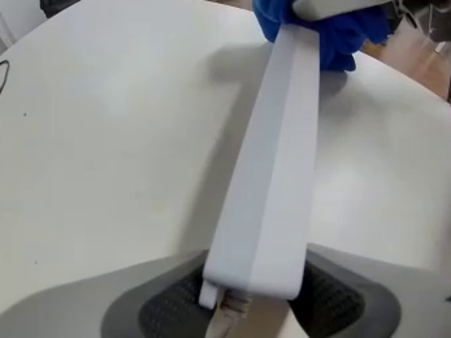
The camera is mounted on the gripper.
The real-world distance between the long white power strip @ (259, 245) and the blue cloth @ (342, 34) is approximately 17.1 cm.
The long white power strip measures 4.1 cm across.
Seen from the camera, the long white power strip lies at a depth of 8.3 cm.
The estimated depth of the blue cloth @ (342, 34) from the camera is 14.3 cm.
